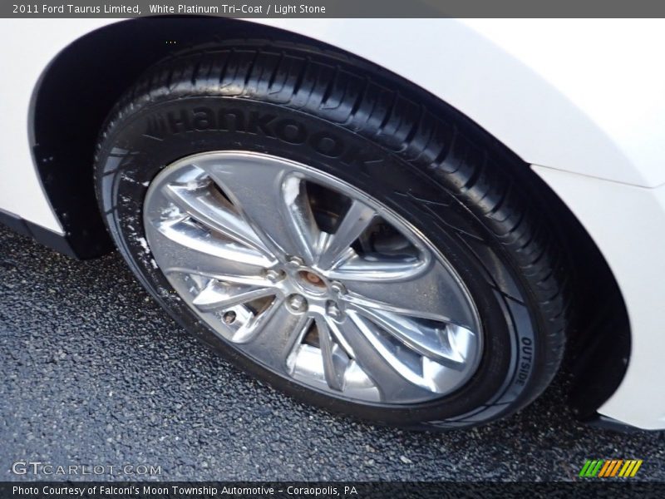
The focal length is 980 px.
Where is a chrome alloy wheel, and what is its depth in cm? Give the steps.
Position in the image: (311, 279)
Endpoints: (151, 186), (473, 371)
Span in the image = √((473 - 151)² + (371 - 186)²) = 371 px
Physical span ≈ 52.1 cm
Distance = focal length · physical span / span in the image = 980 · 52.1 / 371 = 137.6 cm
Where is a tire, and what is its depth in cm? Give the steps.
Position in the image: (374, 166)
Endpoints: (141, 80), (564, 323)
Span in the image = √((564 - 141)² + (323 - 80)²) = 488 px
Physical span ≈ 60.2 cm
Distance = focal length · physical span / span in the image = 980 · 60.2 / 488 = 120.9 cm
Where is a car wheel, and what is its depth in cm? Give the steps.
Position in the image: (335, 233)
Endpoints: (119, 106), (558, 363)
Span in the image = √((558 - 119)² + (363 - 106)²) = 509 px
Physical span ≈ 67.1 cm
Distance = focal length · physical span / span in the image = 980 · 67.1 / 509 = 129.2 cm
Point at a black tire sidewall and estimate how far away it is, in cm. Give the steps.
Position in the image: (370, 176)
Endpoints: (120, 120), (536, 356)
Span in the image = √((536 - 120)² + (356 - 120)²) = 478 px
Physical span ≈ 61.0 cm
Distance = focal length · physical span / span in the image = 980 · 61.0 / 478 = 125.1 cm
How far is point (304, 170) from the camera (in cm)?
122.9
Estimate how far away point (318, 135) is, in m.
1.190
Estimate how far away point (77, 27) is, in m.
1.208
